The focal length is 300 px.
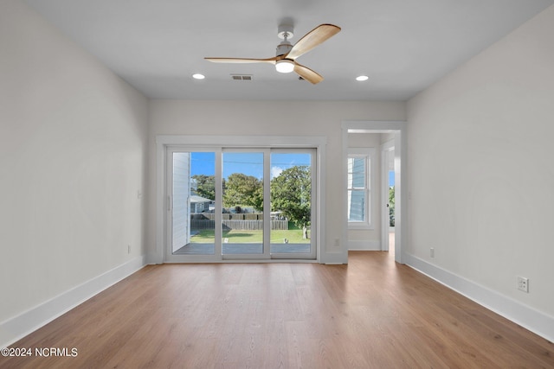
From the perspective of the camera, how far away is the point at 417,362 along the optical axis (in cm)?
205

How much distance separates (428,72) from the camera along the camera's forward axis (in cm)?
379

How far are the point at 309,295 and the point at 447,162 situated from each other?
2.40 metres

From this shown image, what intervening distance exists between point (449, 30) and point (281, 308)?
10.0ft

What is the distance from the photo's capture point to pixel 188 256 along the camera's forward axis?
5.00 meters

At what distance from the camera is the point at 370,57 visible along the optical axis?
3.39 metres

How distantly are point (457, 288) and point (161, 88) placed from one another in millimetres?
4681

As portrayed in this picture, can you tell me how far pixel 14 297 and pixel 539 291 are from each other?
4.22 metres

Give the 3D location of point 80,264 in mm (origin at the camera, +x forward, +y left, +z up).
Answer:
(3164, 2044, -835)

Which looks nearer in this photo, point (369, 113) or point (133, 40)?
point (133, 40)

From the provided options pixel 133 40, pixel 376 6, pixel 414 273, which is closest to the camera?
pixel 376 6

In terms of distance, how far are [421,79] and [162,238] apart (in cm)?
447

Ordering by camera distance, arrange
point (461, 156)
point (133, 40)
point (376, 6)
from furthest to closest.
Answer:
1. point (461, 156)
2. point (133, 40)
3. point (376, 6)

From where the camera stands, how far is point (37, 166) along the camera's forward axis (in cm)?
258

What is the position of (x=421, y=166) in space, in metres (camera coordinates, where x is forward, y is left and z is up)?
(4.52, -2.14, 0.27)

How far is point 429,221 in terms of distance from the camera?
14.0ft

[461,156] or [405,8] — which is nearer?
[405,8]

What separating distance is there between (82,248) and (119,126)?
1.64 meters

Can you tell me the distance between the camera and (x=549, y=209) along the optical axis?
2473 millimetres

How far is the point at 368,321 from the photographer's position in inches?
106

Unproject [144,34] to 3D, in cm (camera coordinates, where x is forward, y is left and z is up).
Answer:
(289, 126, 143)

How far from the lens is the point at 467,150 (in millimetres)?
3465

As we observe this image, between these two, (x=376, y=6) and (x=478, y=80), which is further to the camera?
(x=478, y=80)
